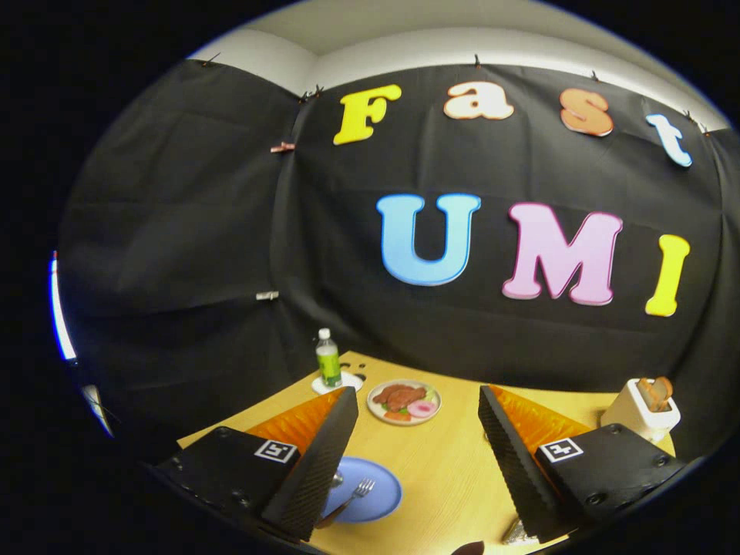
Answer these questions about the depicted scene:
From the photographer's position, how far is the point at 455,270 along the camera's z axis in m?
0.76

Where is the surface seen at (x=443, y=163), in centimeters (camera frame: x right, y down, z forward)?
(22.0, -43.5, 72.5)

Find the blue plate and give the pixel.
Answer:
(378, 493)

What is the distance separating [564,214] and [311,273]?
974 millimetres

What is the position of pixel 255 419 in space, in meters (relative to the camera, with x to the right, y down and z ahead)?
(-0.332, 0.416, 0.521)

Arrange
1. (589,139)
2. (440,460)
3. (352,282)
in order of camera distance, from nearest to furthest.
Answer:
(440,460) < (589,139) < (352,282)

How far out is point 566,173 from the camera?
0.53 meters

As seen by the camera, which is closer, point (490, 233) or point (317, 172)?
point (490, 233)

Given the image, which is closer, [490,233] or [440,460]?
[440,460]

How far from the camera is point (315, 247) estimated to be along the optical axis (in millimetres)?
1028

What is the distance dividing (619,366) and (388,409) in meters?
0.80

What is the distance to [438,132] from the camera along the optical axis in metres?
0.72

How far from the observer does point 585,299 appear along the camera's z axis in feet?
1.81

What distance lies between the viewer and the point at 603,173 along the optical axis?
0.46 metres

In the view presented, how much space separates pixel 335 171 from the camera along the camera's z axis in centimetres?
93.7

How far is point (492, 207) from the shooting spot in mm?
671

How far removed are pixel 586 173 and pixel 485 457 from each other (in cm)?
93.6

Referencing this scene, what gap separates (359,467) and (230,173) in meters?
1.15
